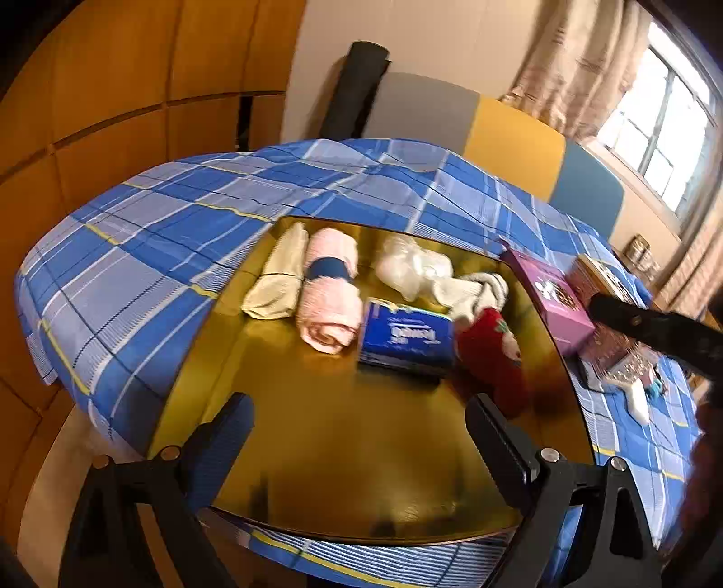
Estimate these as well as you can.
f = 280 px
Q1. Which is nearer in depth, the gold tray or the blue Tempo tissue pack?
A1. gold tray

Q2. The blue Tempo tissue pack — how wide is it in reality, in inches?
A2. 2.9

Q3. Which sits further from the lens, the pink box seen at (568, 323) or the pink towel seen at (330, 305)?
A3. pink box

